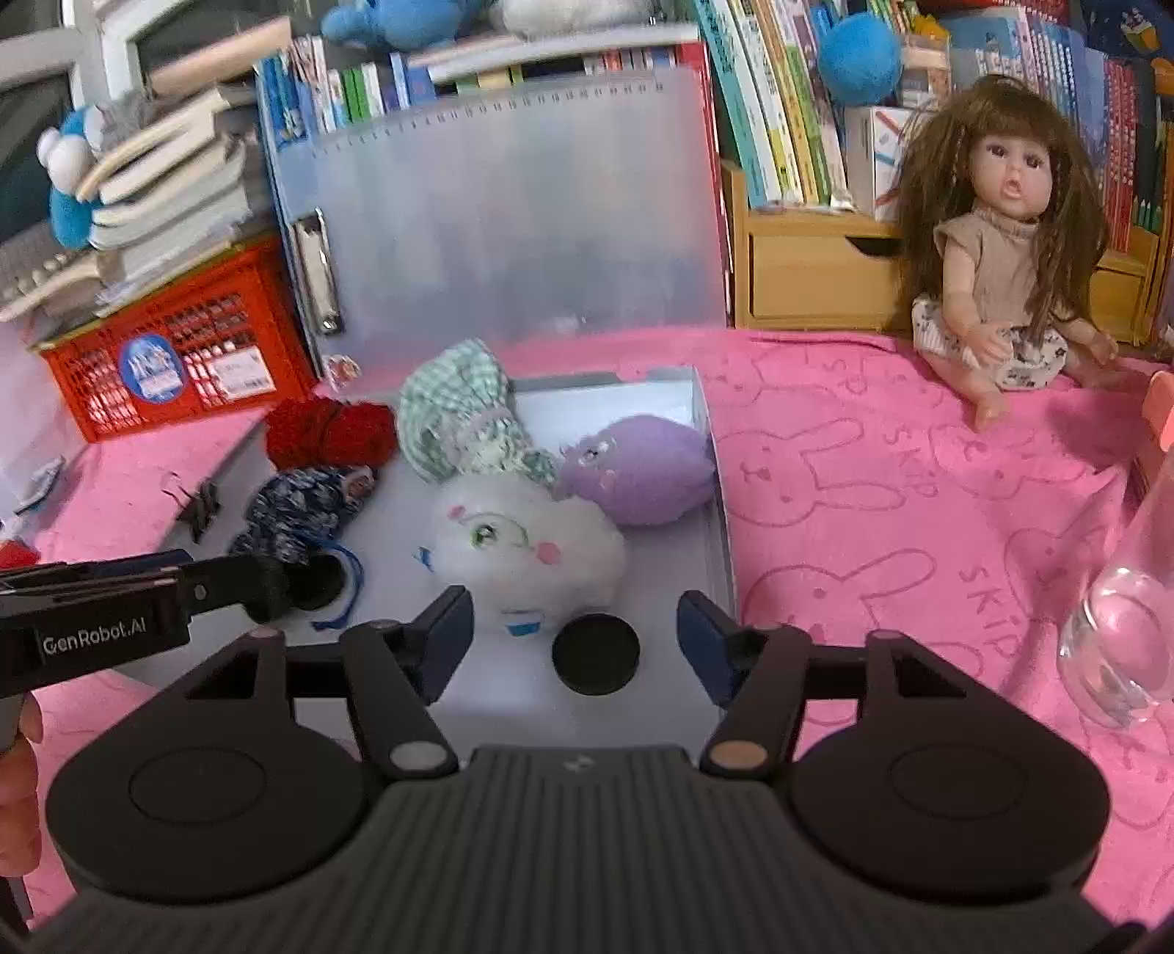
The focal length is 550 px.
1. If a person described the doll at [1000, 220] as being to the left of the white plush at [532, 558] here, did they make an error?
yes
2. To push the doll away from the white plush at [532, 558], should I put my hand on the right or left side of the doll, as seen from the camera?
left
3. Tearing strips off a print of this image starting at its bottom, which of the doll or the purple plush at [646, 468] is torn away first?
the purple plush
